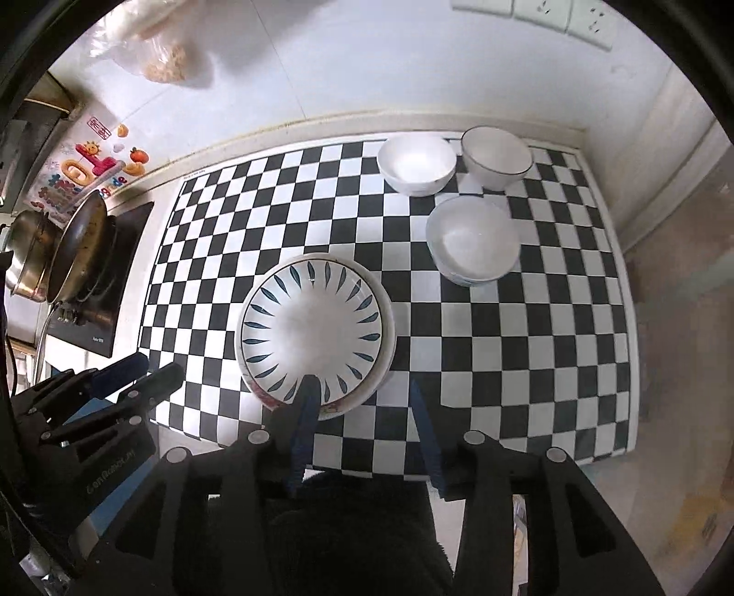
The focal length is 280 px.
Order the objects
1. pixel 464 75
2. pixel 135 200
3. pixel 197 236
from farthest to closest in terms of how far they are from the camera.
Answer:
pixel 135 200, pixel 197 236, pixel 464 75

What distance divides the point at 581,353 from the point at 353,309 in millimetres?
323

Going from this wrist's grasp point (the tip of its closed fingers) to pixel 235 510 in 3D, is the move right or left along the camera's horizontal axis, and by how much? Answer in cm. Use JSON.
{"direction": "left", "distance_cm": 3.2}

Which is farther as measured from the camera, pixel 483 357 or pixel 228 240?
pixel 228 240

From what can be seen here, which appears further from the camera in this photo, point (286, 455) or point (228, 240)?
point (228, 240)

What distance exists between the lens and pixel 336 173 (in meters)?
0.45

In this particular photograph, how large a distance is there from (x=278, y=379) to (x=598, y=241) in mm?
532

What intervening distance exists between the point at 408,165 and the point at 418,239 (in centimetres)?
13.3

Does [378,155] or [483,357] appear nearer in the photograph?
[483,357]

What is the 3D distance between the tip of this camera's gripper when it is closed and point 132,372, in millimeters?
153

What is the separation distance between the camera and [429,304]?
1.187 feet

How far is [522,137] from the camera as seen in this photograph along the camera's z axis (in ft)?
1.36

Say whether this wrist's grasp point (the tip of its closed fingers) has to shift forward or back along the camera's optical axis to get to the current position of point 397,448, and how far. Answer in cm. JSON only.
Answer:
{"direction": "forward", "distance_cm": 18.8}

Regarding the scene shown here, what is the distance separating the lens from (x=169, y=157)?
50.0 cm

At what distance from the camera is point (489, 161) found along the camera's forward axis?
397mm

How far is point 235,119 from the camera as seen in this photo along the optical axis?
1.415 feet

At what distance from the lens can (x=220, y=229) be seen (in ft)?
1.52

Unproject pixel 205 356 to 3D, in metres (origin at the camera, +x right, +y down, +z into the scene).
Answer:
(-0.251, 0.075, 0.394)

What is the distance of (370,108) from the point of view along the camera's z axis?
425 millimetres

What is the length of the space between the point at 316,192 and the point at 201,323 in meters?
0.29

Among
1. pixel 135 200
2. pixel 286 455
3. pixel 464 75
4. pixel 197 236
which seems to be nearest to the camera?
pixel 286 455

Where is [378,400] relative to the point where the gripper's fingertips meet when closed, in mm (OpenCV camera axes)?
(16, 76, 209)

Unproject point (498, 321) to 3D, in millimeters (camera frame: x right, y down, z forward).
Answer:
(175, 16, 340)

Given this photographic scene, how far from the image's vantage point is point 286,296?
0.37 m

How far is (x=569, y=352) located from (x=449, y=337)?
17.6cm

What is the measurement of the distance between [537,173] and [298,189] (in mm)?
427

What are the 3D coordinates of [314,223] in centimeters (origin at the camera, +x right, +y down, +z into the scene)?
(-7.7, -13.4, 42.6)
